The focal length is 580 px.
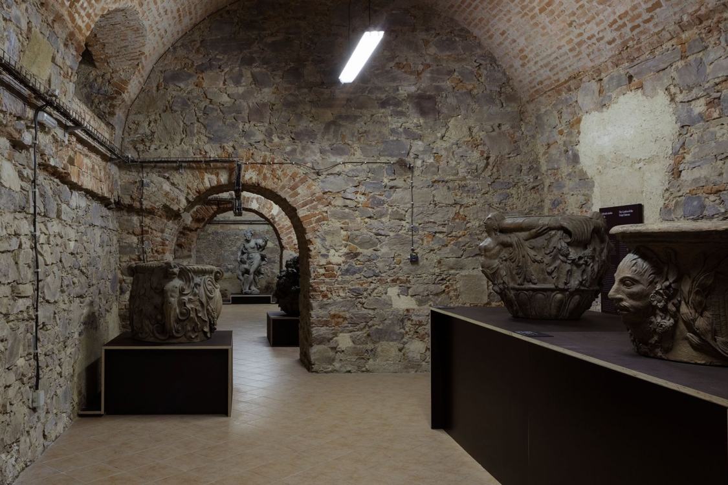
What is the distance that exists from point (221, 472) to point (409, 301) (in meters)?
3.46

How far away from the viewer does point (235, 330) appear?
10.1 m

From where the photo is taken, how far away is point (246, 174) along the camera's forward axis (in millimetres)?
6340

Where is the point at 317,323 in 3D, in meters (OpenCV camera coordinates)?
(-0.51, 0.90, 6.39)

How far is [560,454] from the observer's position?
2.67 meters

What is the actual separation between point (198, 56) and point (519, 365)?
16.5ft

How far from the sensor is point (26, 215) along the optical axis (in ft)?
11.8

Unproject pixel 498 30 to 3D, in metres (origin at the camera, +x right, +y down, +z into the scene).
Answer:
(1.49, -2.36, 6.42)

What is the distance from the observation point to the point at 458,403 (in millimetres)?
4098

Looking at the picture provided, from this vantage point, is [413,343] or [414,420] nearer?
[414,420]

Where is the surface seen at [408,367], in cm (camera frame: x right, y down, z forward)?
(50, 141, 652)

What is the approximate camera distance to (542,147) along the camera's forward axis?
6746mm

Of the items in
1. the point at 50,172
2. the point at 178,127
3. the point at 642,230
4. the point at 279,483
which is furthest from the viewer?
the point at 178,127

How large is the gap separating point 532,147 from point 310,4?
121 inches

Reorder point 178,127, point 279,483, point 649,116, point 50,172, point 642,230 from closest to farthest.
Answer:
point 642,230, point 279,483, point 50,172, point 649,116, point 178,127

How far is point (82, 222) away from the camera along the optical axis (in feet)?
15.9

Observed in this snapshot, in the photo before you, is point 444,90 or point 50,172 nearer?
point 50,172

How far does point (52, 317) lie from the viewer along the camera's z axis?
159 inches

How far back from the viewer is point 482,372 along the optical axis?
3680 mm

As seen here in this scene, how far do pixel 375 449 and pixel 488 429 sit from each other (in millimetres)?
835

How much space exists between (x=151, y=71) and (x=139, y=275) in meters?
2.59

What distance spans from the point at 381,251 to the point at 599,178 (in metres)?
2.40

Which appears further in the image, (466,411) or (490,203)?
(490,203)
